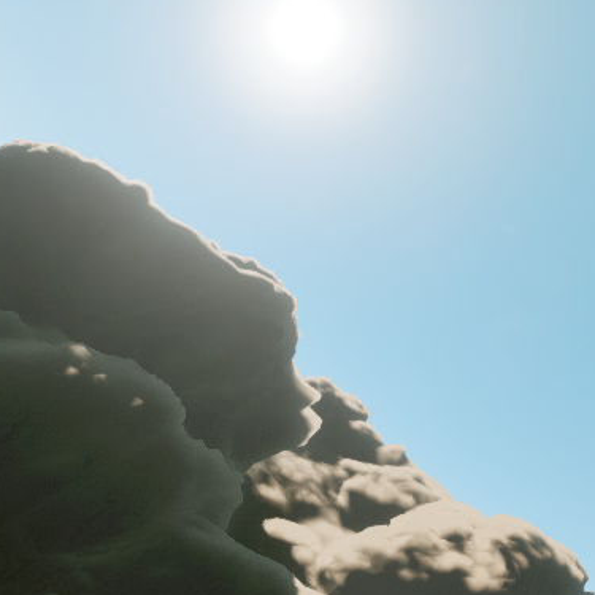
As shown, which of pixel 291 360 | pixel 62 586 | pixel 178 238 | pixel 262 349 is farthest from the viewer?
pixel 291 360

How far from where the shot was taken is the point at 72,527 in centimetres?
2932

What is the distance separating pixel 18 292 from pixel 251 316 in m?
22.1

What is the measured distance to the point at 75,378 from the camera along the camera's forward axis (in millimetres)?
30635

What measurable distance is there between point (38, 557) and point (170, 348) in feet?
72.3

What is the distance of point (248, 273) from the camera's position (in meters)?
57.7

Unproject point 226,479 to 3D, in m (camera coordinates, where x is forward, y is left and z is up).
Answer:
(42.30, 5.77, -15.04)

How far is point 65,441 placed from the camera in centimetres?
3026

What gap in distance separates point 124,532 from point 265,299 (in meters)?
32.2

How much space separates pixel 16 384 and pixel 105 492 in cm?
785

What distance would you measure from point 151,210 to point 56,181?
29.9 feet

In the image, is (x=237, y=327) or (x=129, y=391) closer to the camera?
(x=129, y=391)

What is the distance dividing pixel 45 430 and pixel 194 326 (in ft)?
74.6

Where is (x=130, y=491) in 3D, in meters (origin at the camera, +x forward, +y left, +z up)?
(30.90, 9.77, -11.49)

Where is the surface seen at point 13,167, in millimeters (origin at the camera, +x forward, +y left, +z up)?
(51453, 27292, 12543)

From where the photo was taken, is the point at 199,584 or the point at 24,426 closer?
the point at 24,426

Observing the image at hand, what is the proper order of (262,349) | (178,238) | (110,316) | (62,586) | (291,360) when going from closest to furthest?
(62,586) < (110,316) < (178,238) < (262,349) < (291,360)

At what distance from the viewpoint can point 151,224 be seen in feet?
178

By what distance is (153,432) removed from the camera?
33.6 meters

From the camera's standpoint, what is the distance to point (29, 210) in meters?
50.6

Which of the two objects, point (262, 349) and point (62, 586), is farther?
point (262, 349)

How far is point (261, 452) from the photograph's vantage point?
67902 millimetres

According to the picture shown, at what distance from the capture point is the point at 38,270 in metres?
49.5
